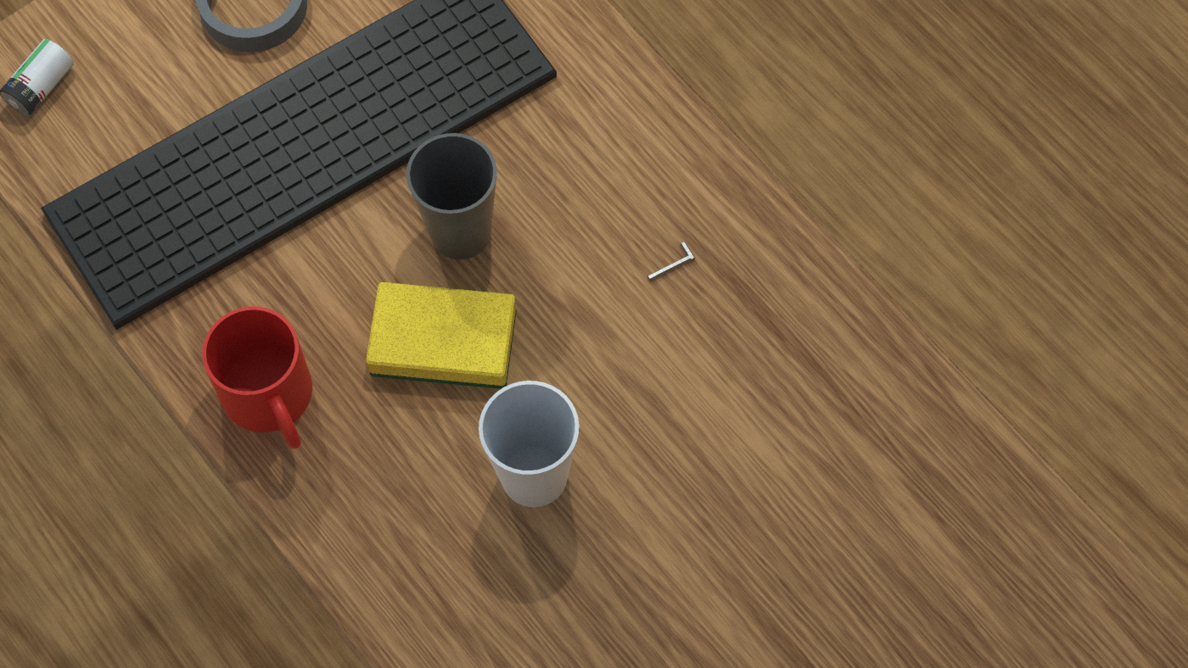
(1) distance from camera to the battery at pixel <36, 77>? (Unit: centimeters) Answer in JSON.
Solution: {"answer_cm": 185}
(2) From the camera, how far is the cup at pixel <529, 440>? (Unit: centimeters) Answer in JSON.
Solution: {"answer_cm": 173}
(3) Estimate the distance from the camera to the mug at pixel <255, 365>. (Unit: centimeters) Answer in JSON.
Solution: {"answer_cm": 177}
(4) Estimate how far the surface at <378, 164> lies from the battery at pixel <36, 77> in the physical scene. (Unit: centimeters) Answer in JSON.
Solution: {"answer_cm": 30}
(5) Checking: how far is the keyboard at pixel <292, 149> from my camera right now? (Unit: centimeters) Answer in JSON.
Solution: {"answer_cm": 183}
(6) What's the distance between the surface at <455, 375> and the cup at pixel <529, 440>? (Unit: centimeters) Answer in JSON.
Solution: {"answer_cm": 8}
